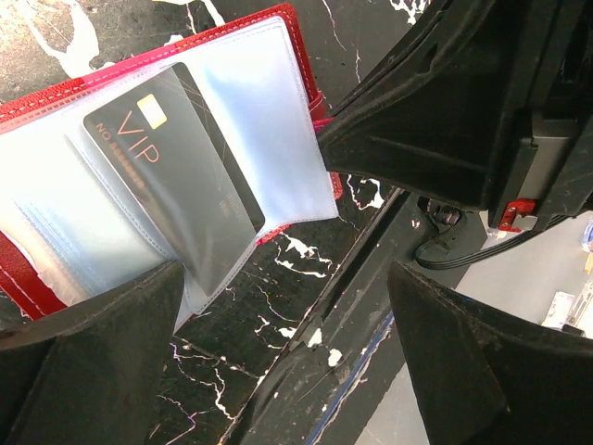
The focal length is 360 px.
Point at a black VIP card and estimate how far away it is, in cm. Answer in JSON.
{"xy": [157, 133], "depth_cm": 13.3}
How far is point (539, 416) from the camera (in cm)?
6.2
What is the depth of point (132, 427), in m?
0.101
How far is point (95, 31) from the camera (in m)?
0.134
